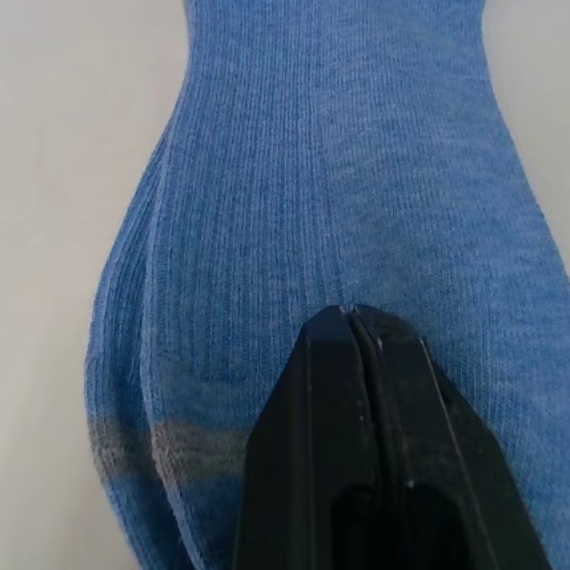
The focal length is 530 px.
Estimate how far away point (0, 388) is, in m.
0.104
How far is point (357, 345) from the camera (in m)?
0.076
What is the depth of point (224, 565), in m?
0.071
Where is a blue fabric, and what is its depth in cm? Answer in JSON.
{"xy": [334, 164], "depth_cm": 11.5}
